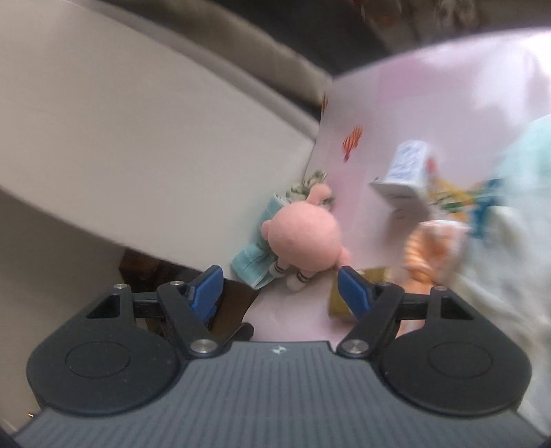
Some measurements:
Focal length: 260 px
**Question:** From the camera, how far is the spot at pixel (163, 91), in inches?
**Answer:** 12.2

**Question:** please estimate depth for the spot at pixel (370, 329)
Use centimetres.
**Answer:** 6.3

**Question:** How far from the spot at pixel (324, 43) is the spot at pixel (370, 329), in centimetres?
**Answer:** 66.0

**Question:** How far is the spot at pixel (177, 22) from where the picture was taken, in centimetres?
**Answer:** 30.6

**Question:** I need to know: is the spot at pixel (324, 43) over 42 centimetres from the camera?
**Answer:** Yes.

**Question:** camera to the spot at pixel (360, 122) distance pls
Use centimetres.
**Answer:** 40.3

